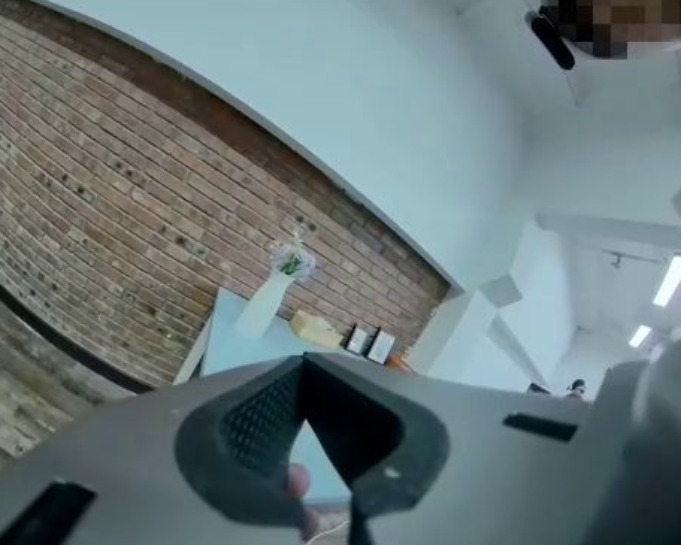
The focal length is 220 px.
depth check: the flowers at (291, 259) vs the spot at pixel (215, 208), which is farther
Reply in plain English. Depth comparison of the flowers at (291, 259) and the spot at pixel (215, 208): the farther is the spot at pixel (215, 208).
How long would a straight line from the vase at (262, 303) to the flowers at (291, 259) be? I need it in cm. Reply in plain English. The straight-line distance between the vase at (262, 303) and the flowers at (291, 259) is 17.0 centimeters.
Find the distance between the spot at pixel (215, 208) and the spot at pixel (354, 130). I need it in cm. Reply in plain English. Measured point to point, the spot at pixel (215, 208) and the spot at pixel (354, 130) are 68.2 centimeters apart.
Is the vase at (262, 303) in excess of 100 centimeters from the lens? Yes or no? No
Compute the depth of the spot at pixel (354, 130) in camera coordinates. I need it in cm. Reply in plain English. The spot at pixel (354, 130) is at a depth of 84.3 centimeters.
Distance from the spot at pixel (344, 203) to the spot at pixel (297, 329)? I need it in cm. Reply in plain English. As the crow flies, the spot at pixel (297, 329) to the spot at pixel (344, 203) is 63.6 centimeters.
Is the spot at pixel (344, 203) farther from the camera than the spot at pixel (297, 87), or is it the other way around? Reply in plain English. Looking at the spot at pixel (344, 203) and the spot at pixel (297, 87), the one further back is the spot at pixel (344, 203).
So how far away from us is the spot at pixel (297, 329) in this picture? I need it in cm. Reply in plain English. Looking through the camera, the spot at pixel (297, 329) is about 98.9 centimeters away.
